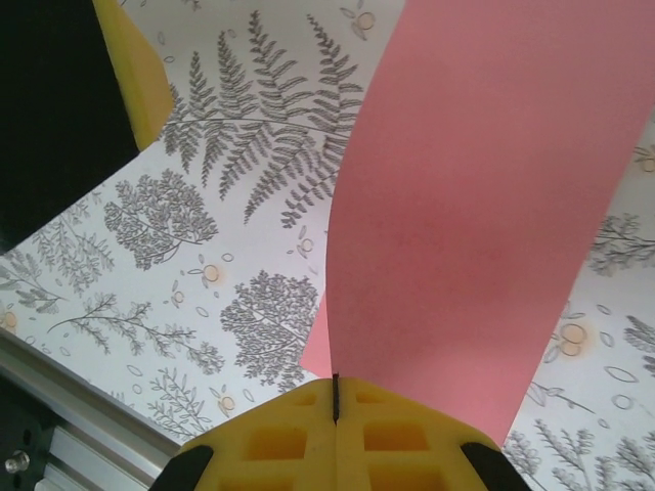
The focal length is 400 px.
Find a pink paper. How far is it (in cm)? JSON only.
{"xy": [506, 109], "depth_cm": 16.1}
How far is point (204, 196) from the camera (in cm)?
21.1
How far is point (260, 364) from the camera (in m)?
0.210
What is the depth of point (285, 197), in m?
0.197
